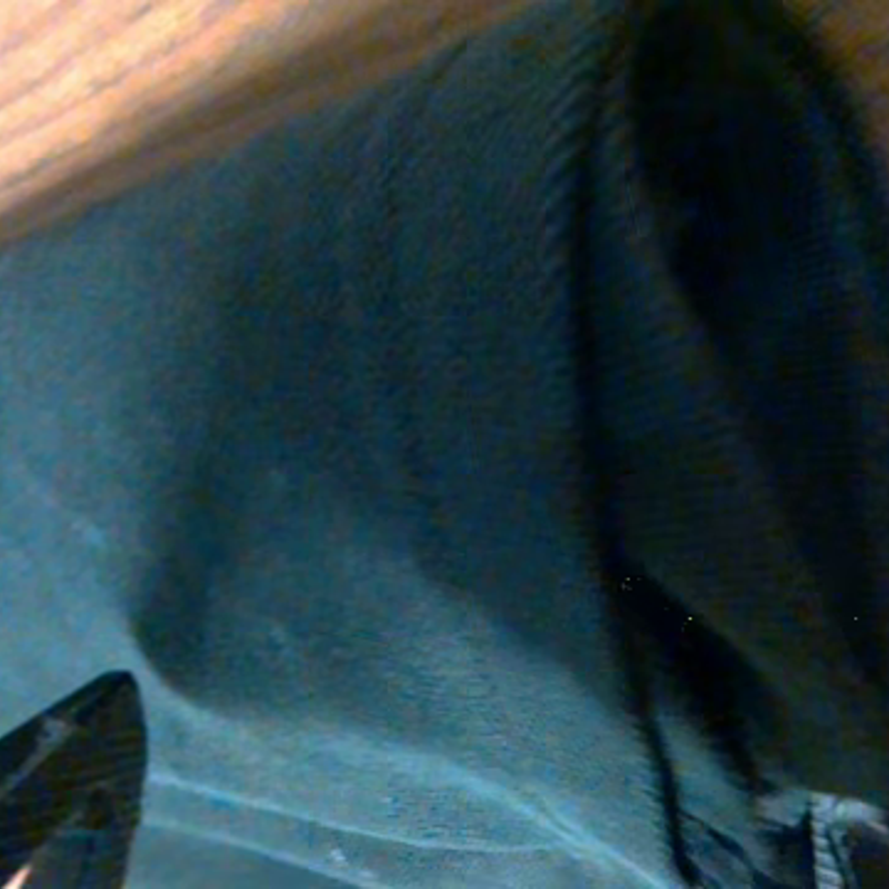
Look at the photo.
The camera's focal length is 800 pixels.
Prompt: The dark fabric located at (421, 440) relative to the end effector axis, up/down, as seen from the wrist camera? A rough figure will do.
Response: Move 4cm up.

